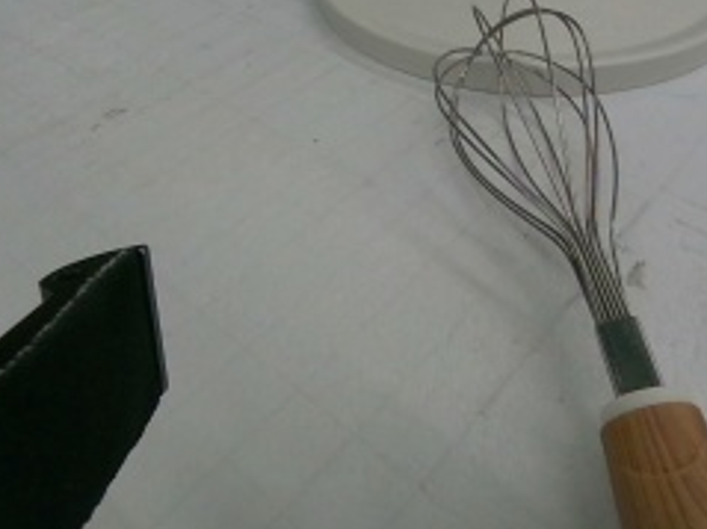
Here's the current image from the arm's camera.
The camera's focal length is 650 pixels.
(1) Work out how far the wooden handle at (687, 509) is from the camera's viewpoint. (Unit: inches)
Solution: I'd estimate 4.5 inches.
(2) Estimate the distance from the camera to pixel (122, 87). (Unit: inches)
Solution: Approximately 10.5 inches.
(3) Judging by depth only, is pixel (238, 75) nearer to the viewer than pixel (170, 255)? True or false?
Solution: False.
(4) the depth at pixel (279, 234), in inches?
Solution: I'd say 7.9 inches.
(5) What depth would a depth sensor at the camera report for pixel (19, 187), in inches?
Solution: Its depth is about 8.9 inches.
(6) If I'm looking through this camera, how far away is pixel (75, 512), in inches?
Solution: Approximately 2.8 inches.
(7) What's the distance from my viewpoint to pixel (415, 471), in inches?
Solution: About 5.8 inches from the camera.
